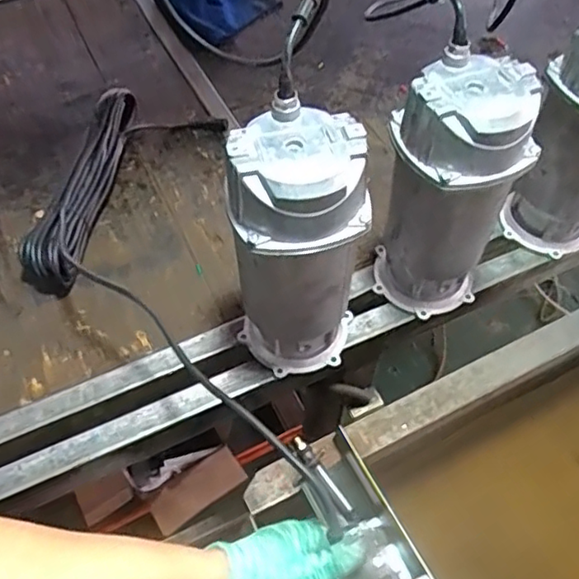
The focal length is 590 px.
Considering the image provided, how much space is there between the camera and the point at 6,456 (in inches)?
25.91

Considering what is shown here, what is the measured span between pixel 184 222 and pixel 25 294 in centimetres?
23.6

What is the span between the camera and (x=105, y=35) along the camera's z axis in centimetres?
118.2

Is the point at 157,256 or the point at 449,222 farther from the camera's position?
the point at 157,256

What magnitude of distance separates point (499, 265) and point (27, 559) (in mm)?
664

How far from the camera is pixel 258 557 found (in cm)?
43.5

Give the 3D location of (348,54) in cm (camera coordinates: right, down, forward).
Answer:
(11.0, -43.8, 110.0)

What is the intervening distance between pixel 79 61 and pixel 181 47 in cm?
19.8

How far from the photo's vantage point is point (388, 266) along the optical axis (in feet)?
2.595

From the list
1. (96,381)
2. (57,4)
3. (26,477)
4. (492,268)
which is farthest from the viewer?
(57,4)

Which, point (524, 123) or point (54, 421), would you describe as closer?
point (524, 123)

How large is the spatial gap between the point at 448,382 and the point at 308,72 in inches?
25.25

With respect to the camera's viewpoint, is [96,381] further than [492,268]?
No

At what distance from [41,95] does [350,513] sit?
90.2 centimetres

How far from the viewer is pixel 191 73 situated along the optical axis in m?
1.090

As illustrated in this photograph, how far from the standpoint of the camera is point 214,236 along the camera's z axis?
2.749ft

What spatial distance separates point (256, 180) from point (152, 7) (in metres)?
0.952

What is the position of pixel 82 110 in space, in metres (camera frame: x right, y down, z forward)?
(-0.365, -0.315, 1.044)

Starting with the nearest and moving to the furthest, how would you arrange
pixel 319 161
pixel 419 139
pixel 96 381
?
1. pixel 319 161
2. pixel 419 139
3. pixel 96 381

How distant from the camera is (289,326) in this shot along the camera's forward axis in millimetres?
639

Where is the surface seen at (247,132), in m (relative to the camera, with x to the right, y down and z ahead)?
(-0.036, -0.137, 0.517)

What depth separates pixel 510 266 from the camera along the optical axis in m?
0.812

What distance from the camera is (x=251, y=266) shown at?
1.899 feet
